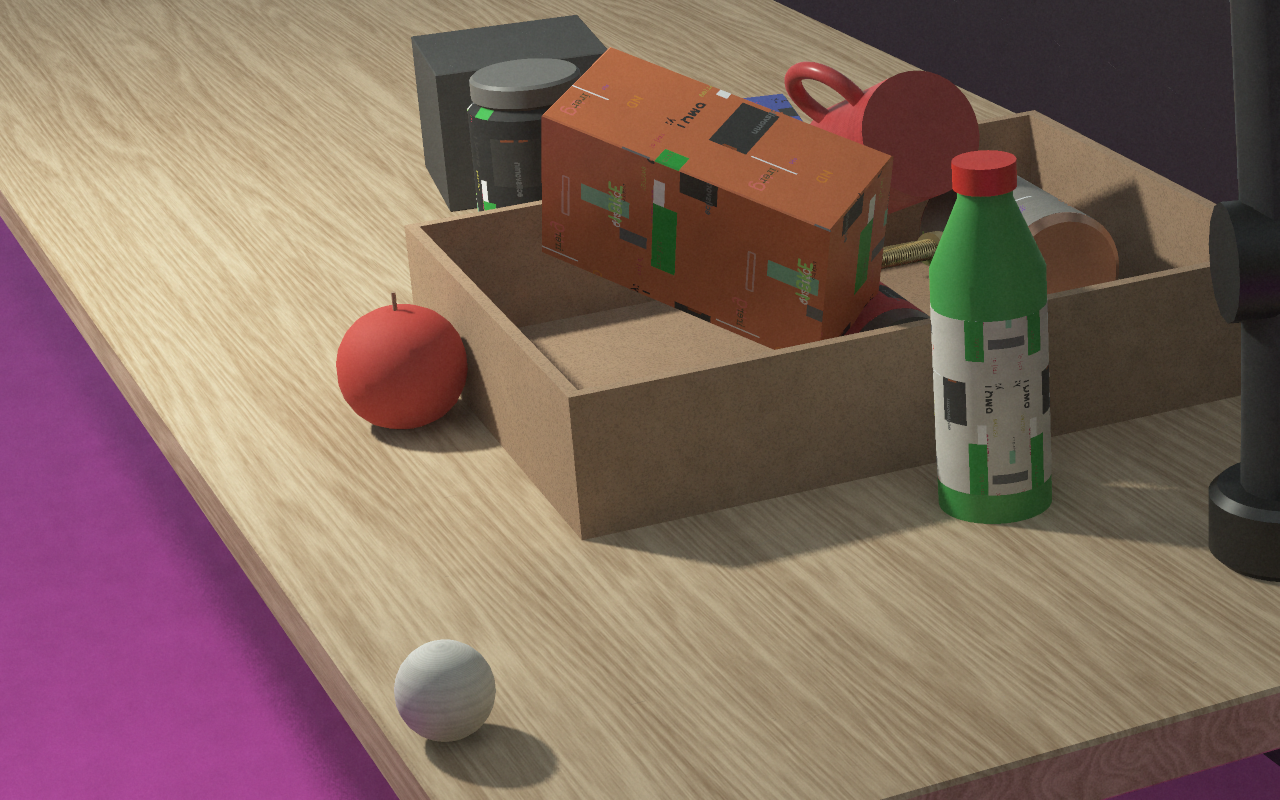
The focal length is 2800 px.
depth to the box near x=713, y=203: 1.40 m.
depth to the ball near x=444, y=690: 1.16 m.
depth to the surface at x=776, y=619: 1.27 m.
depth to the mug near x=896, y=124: 1.56 m.
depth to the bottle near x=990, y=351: 1.31 m.
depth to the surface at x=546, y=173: 1.45 m.
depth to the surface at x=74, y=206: 1.94 m.
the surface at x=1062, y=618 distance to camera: 1.24 m.
